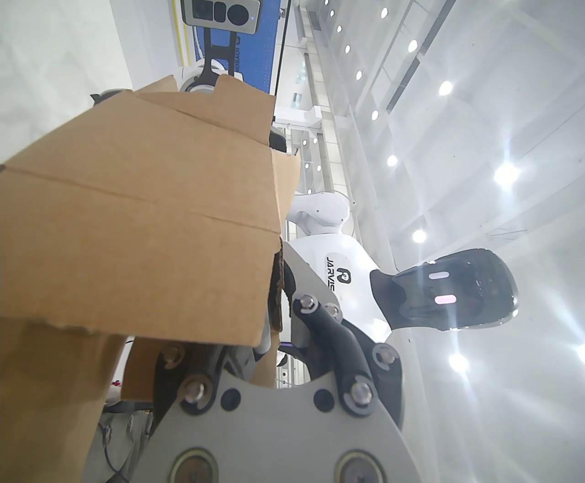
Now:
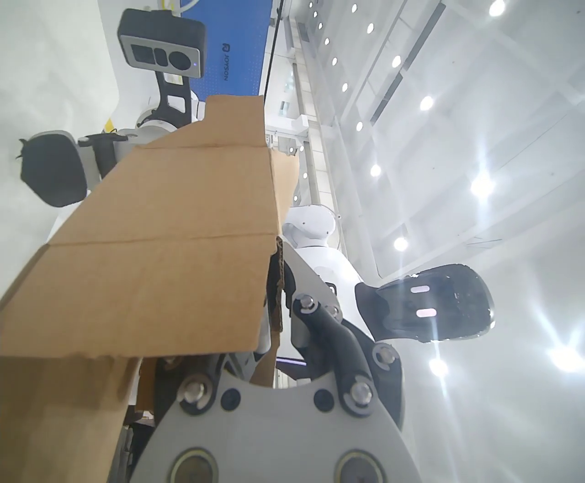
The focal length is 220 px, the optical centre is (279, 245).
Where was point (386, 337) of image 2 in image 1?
[402, 326]
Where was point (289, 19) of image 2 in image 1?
[300, 8]
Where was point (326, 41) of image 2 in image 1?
[338, 29]
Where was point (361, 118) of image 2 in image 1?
[376, 107]
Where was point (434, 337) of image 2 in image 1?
[453, 325]
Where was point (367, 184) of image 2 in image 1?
[383, 174]
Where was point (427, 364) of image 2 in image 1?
[446, 358]
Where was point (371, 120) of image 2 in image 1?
[387, 109]
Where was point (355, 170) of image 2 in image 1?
[370, 161]
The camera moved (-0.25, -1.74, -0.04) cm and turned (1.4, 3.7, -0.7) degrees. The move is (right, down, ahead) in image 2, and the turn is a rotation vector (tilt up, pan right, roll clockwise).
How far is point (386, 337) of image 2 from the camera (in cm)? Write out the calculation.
Match in image 1: (402, 326)
Lens distortion: small
Without the rotation = (402, 326) rotated by (-1.4, -3.7, 0.7) degrees = (384, 331)
Parallax in y = 331 - 337 = -6 px, too small to triangulate
Depth by eye ≈ 52.3 cm
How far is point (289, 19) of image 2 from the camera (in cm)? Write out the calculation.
Match in image 1: (300, 8)
Lens distortion: too large to triangulate
Depth by eye ≈ 664.6 cm
